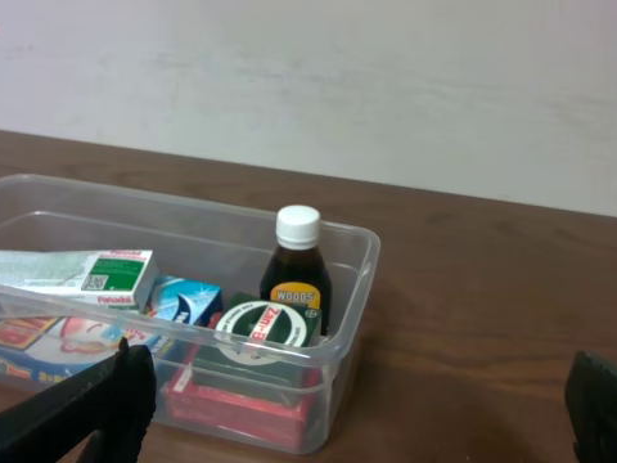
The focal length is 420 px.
The lateral shift required before the jaws line up with the container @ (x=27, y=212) is 282mm to the left.
Only counting the approach direction, the container is forward of the fingertip plane by 249mm.
